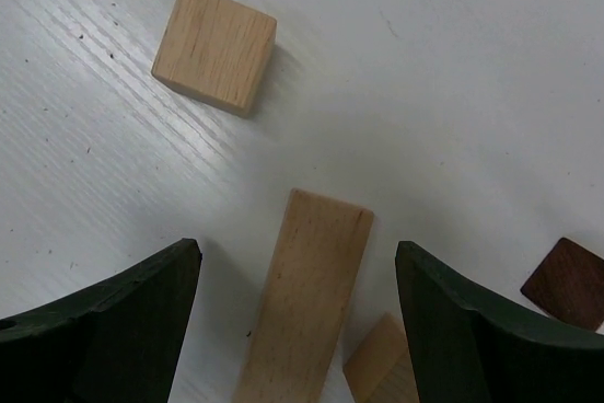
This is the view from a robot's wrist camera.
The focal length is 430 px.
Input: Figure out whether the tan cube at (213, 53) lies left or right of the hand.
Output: My answer: left.
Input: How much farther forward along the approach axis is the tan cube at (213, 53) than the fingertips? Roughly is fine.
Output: About 3 cm along the axis.
